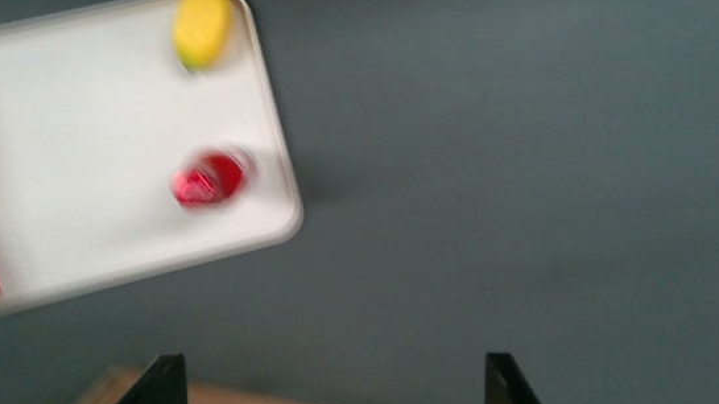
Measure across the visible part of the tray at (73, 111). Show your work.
Real span ≈ 28.4 cm
Opposite edges: (84, 11), (142, 278)
Apparent span = √((142 - 84)² + (278 - 11)²) = 273 px
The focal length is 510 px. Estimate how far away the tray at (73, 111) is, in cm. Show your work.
Distance = focal length × real span / apparent span = 510 × 28.4 / 273 = 53.1 cm
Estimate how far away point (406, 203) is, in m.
0.575
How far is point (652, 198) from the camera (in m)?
0.611
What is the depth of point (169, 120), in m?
0.535
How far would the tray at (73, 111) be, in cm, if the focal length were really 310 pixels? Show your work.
Distance = focal length × real span / apparent span = 310 × 28.4 / 273 = 32.2 cm
